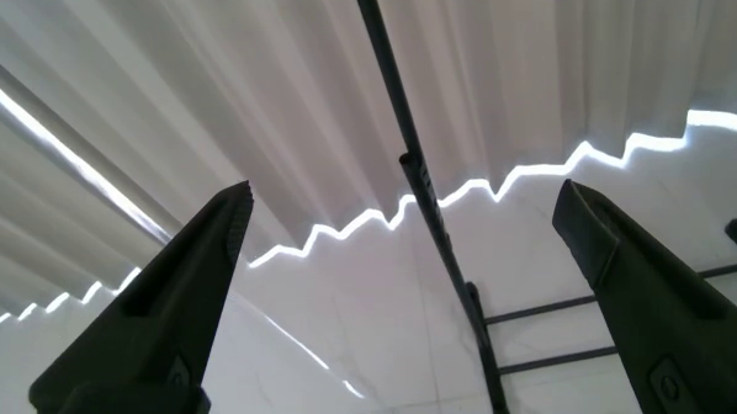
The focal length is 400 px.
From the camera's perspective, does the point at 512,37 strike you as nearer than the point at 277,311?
Yes

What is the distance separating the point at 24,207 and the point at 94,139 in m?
0.445

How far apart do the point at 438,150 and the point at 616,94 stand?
577mm

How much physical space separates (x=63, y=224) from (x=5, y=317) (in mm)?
772

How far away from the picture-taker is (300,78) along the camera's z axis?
1116mm

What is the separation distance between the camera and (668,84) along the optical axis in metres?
1.232

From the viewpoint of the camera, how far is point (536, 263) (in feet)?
3.992

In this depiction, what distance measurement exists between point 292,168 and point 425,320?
2.176 feet

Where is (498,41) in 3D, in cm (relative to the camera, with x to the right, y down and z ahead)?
(35.7, -45.6, 109.8)

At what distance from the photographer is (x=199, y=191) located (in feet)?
4.549

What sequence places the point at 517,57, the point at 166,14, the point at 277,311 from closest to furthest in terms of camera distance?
the point at 166,14 < the point at 517,57 < the point at 277,311

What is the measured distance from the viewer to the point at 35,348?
168.2cm

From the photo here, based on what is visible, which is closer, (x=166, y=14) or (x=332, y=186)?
(x=166, y=14)

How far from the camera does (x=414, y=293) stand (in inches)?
50.65

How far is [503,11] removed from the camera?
1.027m

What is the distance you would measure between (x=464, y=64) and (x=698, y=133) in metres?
0.840

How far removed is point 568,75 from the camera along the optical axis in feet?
3.940

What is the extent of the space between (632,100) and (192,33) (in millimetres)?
1314

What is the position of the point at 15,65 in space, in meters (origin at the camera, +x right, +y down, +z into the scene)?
(-0.856, -0.342, 0.976)

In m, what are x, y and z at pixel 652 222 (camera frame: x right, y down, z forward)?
(0.834, 0.045, 1.169)

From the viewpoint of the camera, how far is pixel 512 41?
3.619 ft

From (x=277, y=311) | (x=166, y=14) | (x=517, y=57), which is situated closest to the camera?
(x=166, y=14)

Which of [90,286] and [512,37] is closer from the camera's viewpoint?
[512,37]
